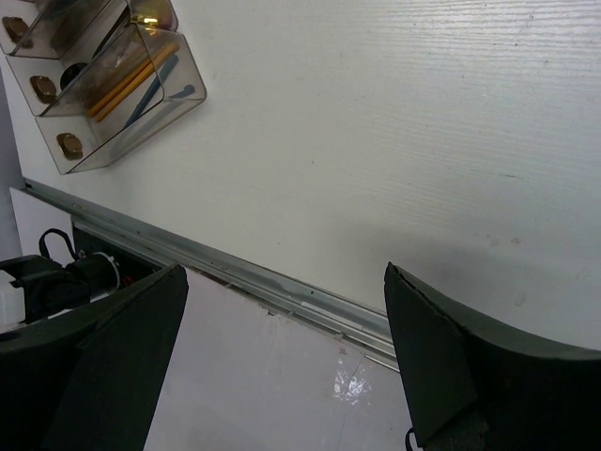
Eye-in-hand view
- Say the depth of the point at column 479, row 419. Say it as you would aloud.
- Three inches.
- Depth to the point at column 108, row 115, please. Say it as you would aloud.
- Nineteen inches.
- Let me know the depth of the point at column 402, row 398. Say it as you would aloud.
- Fifteen inches.
